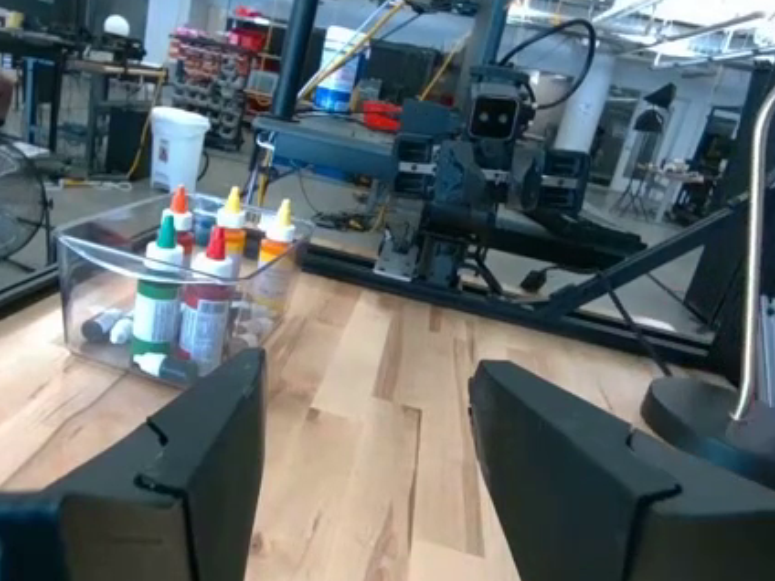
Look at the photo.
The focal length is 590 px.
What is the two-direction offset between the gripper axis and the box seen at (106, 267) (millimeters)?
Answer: left 157; down 76
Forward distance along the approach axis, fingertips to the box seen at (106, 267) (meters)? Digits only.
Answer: 0.284
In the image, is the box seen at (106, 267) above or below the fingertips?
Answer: above
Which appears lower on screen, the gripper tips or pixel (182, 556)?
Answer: pixel (182, 556)
